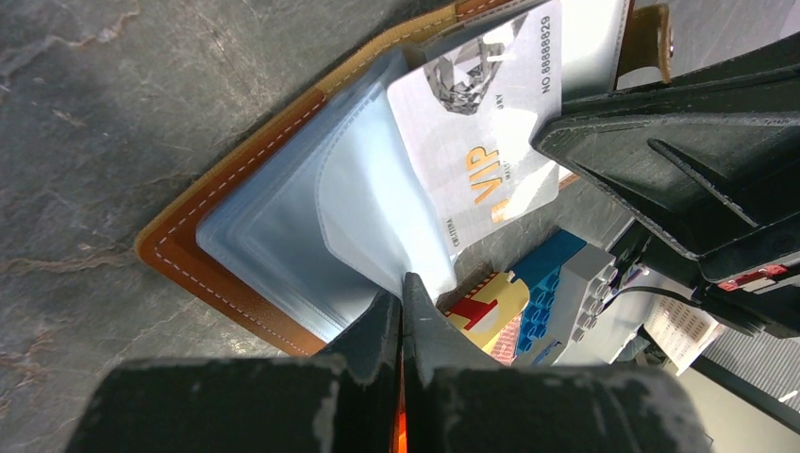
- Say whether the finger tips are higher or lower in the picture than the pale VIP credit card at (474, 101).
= lower
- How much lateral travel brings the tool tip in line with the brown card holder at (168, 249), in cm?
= left by 5.3
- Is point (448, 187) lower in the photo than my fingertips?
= no
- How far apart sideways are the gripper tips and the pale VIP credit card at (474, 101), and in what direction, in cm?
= right by 2.2
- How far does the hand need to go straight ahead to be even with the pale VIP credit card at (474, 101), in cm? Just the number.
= 2.4
